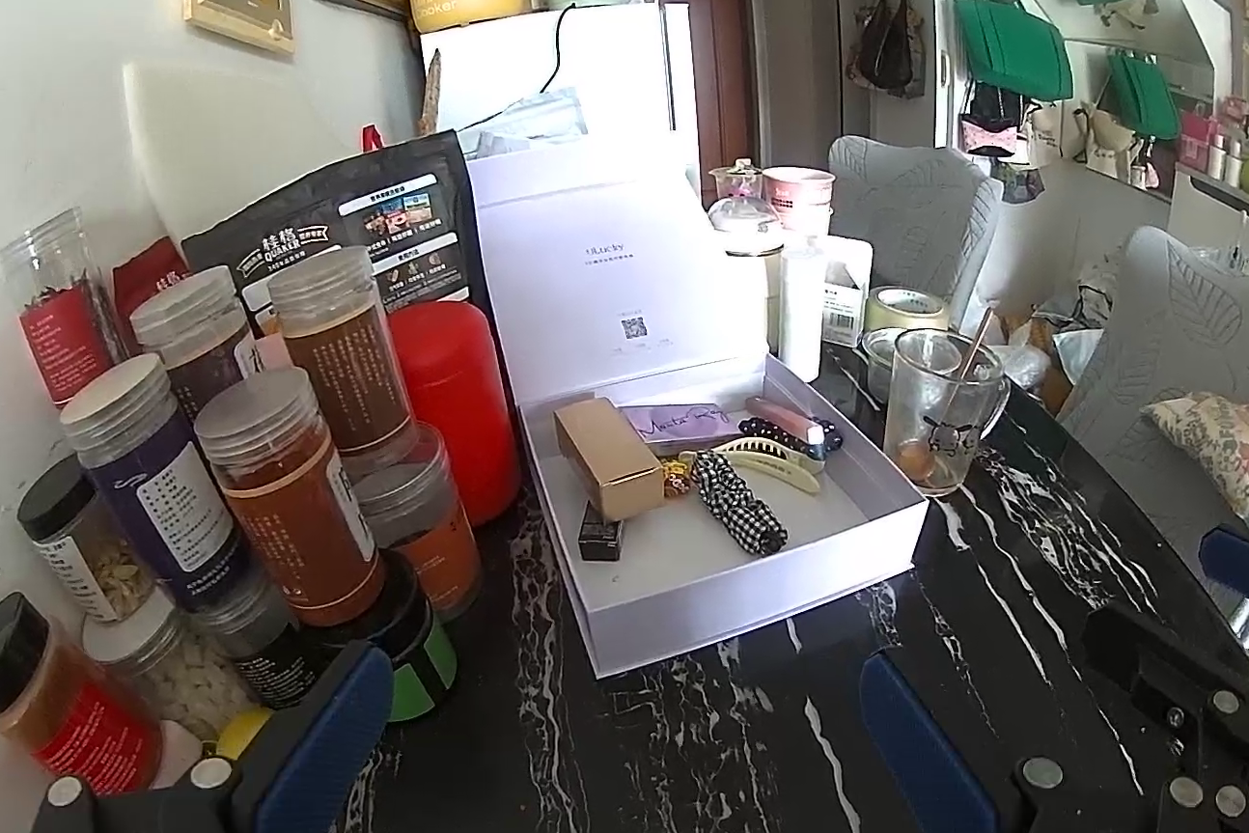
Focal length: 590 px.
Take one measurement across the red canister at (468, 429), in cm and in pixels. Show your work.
Actual span ≈ 16.5 cm
Edges: (431, 302), (494, 518)
Apparent span = sqrt((494 - 431)^2 + (518 - 302)^2) = 225 px
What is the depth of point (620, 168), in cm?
53.5
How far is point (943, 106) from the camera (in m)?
1.52
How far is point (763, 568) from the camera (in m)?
0.32
